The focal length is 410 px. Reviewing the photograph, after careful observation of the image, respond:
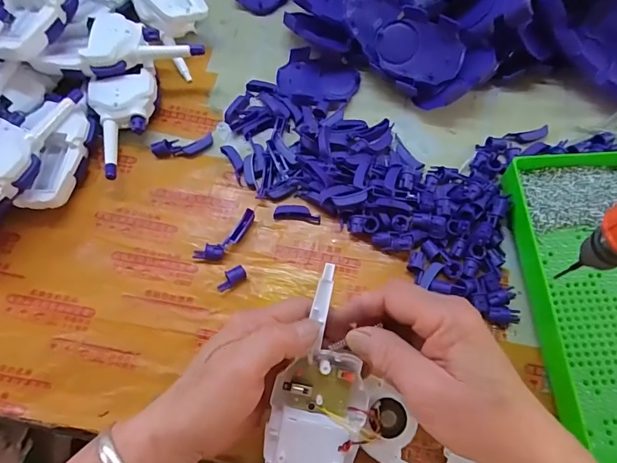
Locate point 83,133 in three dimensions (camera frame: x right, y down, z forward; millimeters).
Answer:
(-216, -94, 395)

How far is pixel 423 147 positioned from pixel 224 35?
260 mm

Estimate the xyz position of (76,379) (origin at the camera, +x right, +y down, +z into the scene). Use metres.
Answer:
(-0.188, 0.120, 0.333)

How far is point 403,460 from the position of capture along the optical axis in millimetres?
309

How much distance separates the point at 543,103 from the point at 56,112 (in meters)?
0.485

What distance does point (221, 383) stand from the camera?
230mm

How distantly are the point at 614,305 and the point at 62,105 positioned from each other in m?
0.519

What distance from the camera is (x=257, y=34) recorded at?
0.466 meters

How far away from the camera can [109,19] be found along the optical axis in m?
0.398

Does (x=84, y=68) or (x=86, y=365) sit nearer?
(x=86, y=365)

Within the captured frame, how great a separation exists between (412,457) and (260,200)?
0.250 metres

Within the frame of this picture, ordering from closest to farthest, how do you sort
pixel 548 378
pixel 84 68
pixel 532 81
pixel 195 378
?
pixel 195 378, pixel 548 378, pixel 84 68, pixel 532 81

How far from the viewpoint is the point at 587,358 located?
1.074 ft

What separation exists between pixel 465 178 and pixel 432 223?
6.7cm

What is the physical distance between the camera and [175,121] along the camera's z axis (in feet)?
1.401

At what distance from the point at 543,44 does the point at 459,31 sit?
0.094 meters

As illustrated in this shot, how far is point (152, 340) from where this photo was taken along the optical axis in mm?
346

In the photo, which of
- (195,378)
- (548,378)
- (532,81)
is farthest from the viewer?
(532,81)

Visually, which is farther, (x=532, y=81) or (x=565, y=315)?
(x=532, y=81)

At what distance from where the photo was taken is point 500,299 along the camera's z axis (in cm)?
34.2

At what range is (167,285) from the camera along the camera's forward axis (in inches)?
14.15

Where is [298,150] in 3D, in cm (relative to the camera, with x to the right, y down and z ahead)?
(-0.9, -7.8, 40.0)

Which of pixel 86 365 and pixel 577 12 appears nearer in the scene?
pixel 86 365
